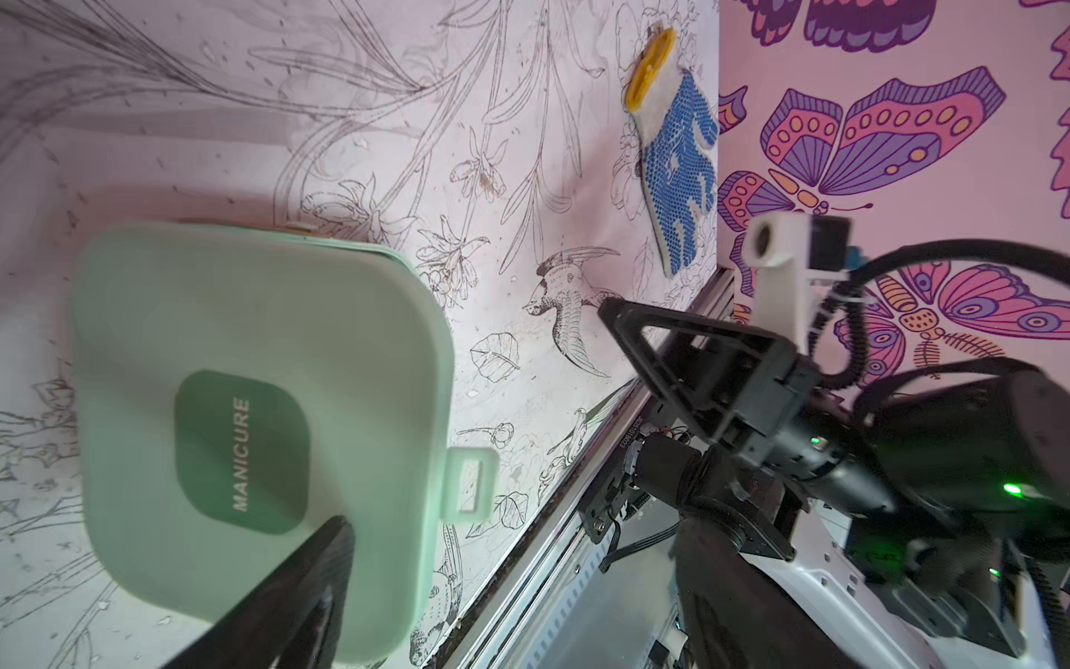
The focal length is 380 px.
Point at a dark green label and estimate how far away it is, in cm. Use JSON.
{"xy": [239, 419], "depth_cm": 10.1}
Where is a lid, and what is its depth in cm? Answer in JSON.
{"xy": [265, 349], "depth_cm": 9.8}
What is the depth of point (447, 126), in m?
0.194
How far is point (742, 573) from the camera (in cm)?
7.2
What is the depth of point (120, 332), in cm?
10.2
